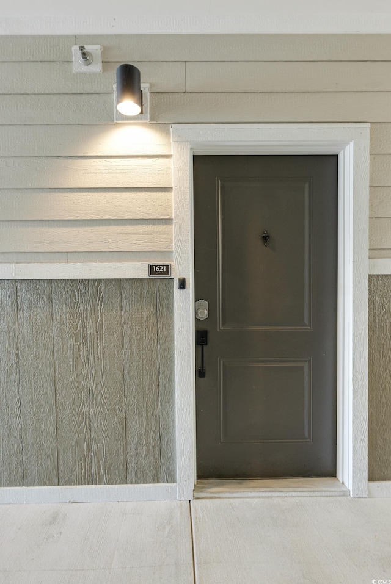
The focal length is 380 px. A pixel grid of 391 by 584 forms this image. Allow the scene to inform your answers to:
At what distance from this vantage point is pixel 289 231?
2.17m

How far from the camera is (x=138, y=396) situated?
2113 millimetres

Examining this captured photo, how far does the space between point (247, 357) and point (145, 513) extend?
3.26 feet

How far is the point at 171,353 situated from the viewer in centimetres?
210

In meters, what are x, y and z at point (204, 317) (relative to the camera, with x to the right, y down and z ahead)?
(0.05, 0.15, 2.18)

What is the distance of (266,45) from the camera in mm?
2014

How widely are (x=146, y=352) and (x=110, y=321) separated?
0.87ft

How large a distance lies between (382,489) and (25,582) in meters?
1.85

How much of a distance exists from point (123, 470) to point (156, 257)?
47.7 inches

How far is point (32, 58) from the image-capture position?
6.57 feet

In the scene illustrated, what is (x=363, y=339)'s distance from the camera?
6.87ft

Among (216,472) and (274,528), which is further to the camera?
(216,472)

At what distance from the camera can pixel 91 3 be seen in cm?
191

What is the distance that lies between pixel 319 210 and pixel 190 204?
0.75m

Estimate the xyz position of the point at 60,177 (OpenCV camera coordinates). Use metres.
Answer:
(-0.73, -0.62, 2.04)

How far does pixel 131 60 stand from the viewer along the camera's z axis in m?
2.01

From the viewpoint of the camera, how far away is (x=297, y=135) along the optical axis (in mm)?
2033

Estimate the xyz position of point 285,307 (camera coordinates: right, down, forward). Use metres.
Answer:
(0.52, 0.09, 2.20)

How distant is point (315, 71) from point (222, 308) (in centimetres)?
138
